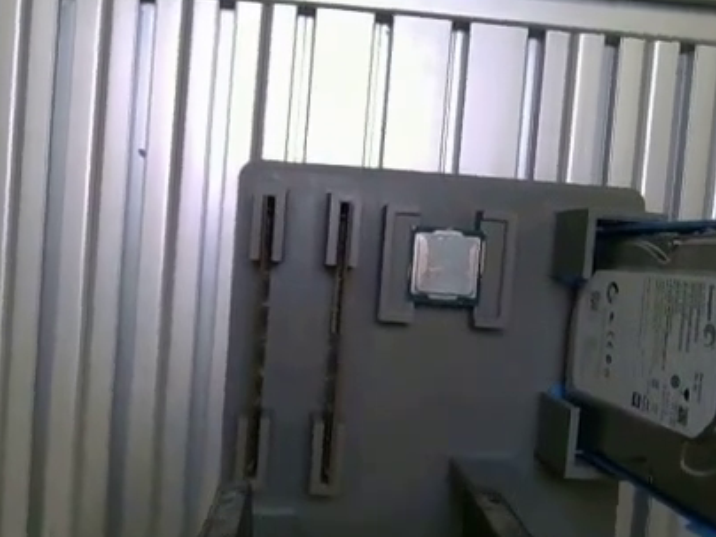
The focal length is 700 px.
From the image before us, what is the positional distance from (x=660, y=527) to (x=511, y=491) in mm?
87

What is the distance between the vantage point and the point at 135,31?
34.3 centimetres

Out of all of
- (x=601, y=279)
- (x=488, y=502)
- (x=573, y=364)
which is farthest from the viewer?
(x=573, y=364)

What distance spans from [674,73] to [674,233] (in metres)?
0.130

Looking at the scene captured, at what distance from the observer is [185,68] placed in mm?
346

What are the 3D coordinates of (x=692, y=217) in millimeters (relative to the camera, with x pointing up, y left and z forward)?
(26, -172, 375)

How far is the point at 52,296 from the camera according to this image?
34.1 centimetres

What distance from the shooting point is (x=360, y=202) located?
13.06 inches

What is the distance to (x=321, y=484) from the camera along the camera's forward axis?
0.331 metres

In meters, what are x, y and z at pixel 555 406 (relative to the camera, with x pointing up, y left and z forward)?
(-0.067, -0.095, 0.344)

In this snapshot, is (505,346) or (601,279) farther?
(505,346)

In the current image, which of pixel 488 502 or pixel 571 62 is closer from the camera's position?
pixel 488 502

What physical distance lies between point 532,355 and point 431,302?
0.060 metres

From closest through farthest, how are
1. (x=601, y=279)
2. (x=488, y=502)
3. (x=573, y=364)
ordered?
(x=488, y=502)
(x=601, y=279)
(x=573, y=364)

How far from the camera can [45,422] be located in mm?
341

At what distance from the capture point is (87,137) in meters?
0.342

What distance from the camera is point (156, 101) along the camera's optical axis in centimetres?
34.5

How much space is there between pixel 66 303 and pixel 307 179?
0.136 m

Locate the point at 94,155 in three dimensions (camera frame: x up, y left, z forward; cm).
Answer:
(5.7, 13.2, 34.2)

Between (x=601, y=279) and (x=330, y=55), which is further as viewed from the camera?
(x=330, y=55)

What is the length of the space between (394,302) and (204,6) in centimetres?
17.4

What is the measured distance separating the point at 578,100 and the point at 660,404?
0.543 feet

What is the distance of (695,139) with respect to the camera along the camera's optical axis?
0.374 m
